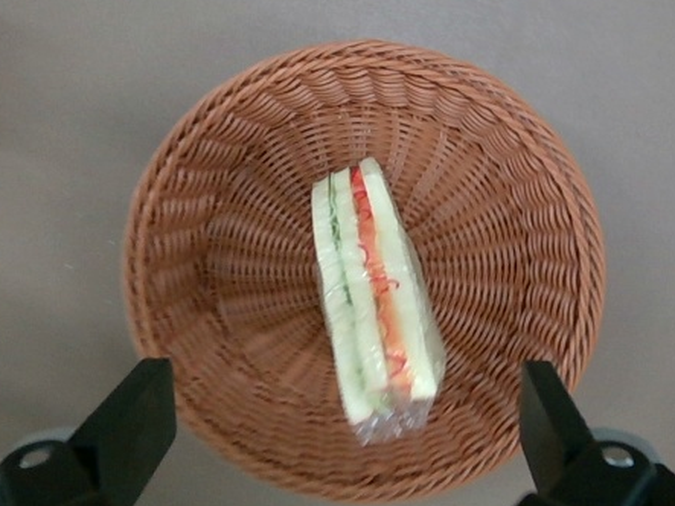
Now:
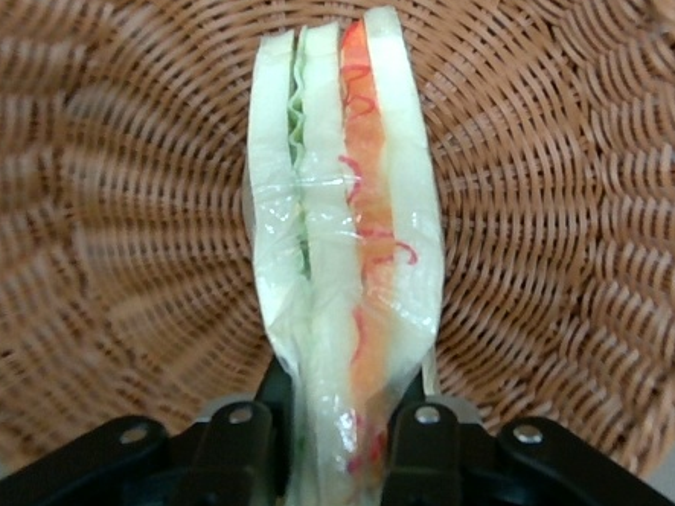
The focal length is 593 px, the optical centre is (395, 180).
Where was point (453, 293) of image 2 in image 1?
[448, 306]
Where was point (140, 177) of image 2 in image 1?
[254, 265]
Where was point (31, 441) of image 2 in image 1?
[217, 426]
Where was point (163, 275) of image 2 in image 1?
[274, 320]
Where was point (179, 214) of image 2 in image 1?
[279, 283]
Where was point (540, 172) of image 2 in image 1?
[486, 228]
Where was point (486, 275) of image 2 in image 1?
[466, 292]
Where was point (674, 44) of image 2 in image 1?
[539, 157]
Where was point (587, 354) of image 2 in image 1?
[531, 330]
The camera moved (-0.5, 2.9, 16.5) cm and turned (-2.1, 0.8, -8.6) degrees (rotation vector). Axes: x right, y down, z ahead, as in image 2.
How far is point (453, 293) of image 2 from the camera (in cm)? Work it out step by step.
In image 1: (448, 306)
Lens distortion: small
Without the rotation = (448, 306) rotated by (2.1, -0.8, 8.6) degrees = (422, 289)
Shift in x = 422 − 453 = -31 px
Pixels from centre = 422 − 395 = 27 px
Depth = (focal length × move right − pixels from centre × move ahead) / shift = (593 × (-0.5) − 27 × 16.5) / (-31) = (-296.5 − 445.5) / (-31) = -742 / (-31) = 23.9 cm
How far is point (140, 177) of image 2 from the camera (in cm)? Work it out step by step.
In image 1: (254, 265)
Lens distortion: small
Without the rotation = (254, 265) rotated by (2.1, -0.8, 8.6) degrees = (236, 221)
Shift in x = 236 − 140 = 96 px
Pixels from centre = 236 − 395 = -159 px
Depth = (focal length × move right − pixels from centre × move ahead) / shift = (593 × (-0.5) − (-159) × 16.5) / 96 = (-296.5 − (-2623.5)) / 96 = 2327 / 96 = 24.2 cm
